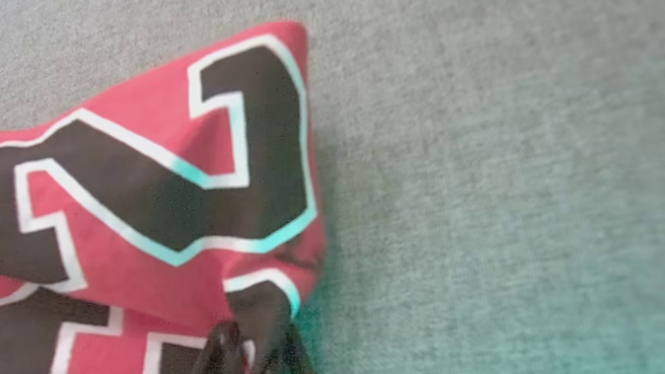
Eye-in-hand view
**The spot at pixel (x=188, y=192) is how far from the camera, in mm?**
Roughly 89 millimeters

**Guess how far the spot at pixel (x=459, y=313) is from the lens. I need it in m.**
Roughly 0.105 meters

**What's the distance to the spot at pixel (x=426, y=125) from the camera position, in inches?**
Roughly 5.1 inches

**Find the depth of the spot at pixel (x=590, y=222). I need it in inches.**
Roughly 4.2 inches

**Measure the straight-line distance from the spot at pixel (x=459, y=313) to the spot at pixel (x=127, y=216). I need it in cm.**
Roughly 7.0 centimeters

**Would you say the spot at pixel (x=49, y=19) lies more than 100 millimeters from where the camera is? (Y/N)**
Y

